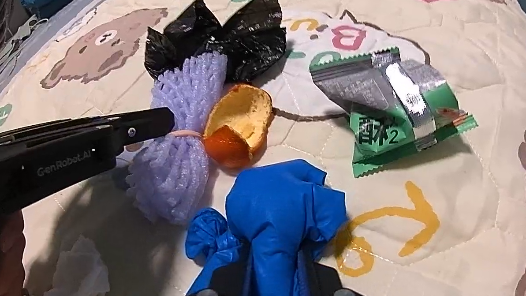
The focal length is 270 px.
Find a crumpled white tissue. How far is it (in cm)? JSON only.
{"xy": [67, 295], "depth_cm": 11.0}
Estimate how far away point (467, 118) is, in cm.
12.0
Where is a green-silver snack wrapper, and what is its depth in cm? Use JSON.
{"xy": [393, 110], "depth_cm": 12.2}
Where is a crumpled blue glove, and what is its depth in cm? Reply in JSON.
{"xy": [278, 215], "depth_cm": 11.0}
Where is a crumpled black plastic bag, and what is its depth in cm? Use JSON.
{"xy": [221, 35], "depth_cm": 19.8}
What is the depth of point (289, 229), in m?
0.109
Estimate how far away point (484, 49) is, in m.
0.179
